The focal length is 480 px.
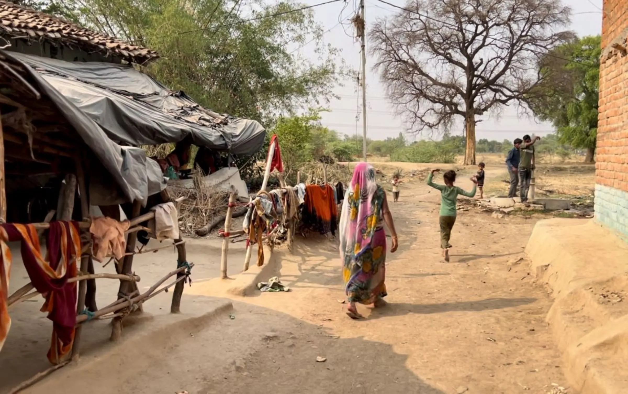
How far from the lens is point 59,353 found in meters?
3.58

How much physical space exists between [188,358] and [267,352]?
30.7 inches

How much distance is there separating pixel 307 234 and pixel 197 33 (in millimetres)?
8559

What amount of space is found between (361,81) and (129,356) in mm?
10710

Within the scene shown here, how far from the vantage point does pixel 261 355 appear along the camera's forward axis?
473 cm

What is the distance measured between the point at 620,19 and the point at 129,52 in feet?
34.3

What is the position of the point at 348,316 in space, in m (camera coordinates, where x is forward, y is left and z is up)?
(5.69, -0.41, -1.41)

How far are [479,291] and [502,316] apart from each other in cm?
110

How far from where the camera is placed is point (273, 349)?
4895mm

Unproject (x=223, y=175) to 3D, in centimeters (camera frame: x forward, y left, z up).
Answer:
(1203, 225, 54)

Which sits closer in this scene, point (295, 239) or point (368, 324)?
point (368, 324)

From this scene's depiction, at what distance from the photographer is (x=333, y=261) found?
8.59m

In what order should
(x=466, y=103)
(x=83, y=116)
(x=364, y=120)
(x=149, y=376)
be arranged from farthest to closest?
(x=466, y=103) → (x=364, y=120) → (x=149, y=376) → (x=83, y=116)

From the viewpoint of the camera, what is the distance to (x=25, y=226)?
3053 millimetres

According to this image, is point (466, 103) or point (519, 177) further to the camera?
point (466, 103)

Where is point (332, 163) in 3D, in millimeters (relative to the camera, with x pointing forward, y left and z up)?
(17312, -650, 1193)

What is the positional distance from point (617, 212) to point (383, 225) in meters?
2.91

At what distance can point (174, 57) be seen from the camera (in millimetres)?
14797

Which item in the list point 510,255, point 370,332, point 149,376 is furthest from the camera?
point 510,255

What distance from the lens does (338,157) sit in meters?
29.1

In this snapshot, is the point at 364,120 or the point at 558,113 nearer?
the point at 364,120

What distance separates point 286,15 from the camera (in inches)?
649

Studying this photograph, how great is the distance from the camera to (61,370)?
11.6ft
